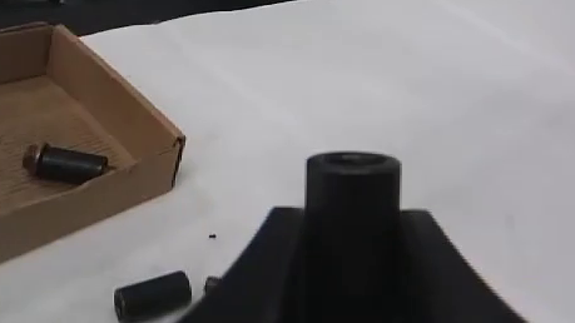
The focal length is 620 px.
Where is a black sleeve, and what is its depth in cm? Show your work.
Location: (353, 178)
Endpoints: (303, 255), (398, 255)
Apparent span = 398 - 303 = 95 px
Real span: about 1.5 cm
Depth = focal length * real span / apparent span = 620 * 1.5 / 95 = 9.8 cm
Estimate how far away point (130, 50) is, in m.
0.521
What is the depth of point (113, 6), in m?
0.580
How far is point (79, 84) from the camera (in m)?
0.440
